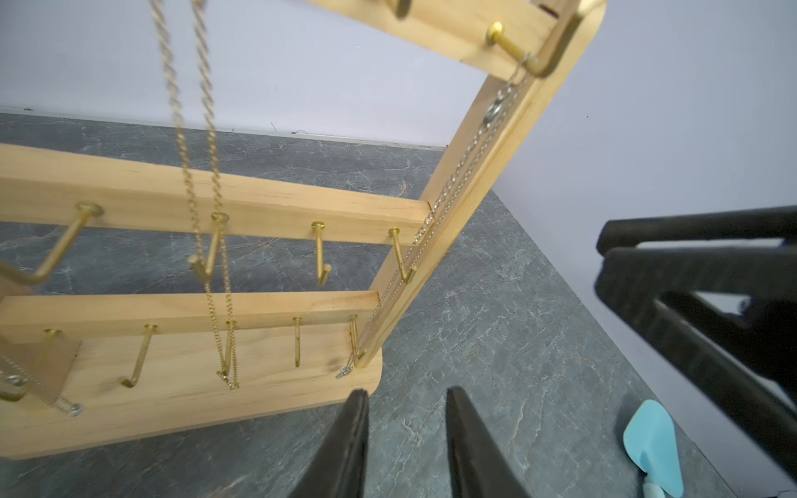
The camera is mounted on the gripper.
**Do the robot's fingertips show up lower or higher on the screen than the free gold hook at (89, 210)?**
lower

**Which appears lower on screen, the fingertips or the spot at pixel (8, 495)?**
the spot at pixel (8, 495)

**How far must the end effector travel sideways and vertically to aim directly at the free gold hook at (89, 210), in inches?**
4.4 left and 2.1 up

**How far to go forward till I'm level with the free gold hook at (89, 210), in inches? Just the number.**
1.3

